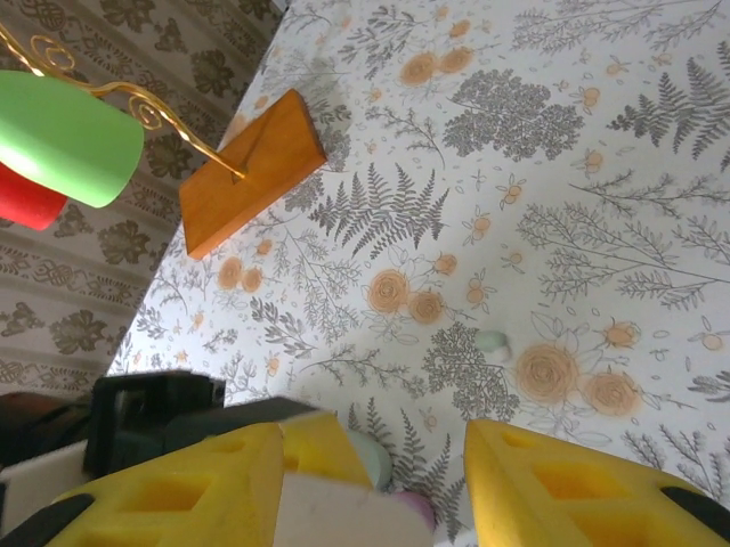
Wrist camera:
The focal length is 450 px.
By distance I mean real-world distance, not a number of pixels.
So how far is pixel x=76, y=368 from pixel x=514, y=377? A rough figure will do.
62 cm

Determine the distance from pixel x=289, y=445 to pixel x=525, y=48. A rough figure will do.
40 cm

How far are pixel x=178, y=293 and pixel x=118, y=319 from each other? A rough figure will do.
18 cm

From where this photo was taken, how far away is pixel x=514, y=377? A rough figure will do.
32 cm

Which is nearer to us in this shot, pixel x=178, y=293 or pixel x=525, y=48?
pixel x=525, y=48

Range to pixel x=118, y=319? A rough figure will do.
66 cm

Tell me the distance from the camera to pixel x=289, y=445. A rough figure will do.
15 cm

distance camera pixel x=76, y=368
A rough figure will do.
64 cm

